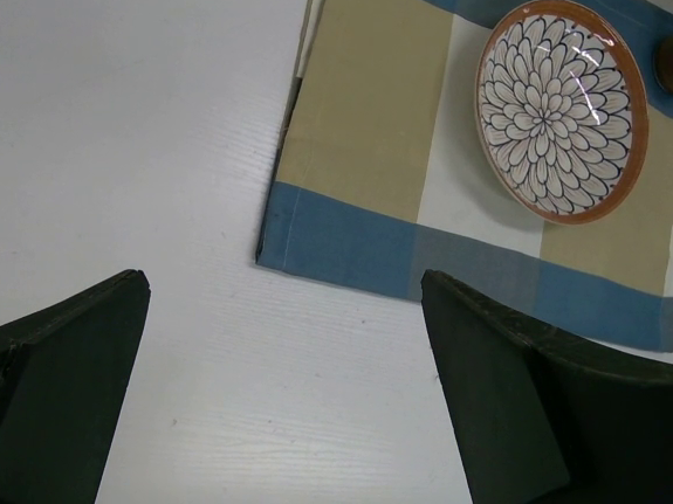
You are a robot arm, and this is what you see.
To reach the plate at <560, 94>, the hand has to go right.
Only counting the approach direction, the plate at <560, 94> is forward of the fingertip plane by 29.9 centimeters.
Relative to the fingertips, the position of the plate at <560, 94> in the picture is higher.
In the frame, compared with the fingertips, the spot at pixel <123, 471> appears lower.
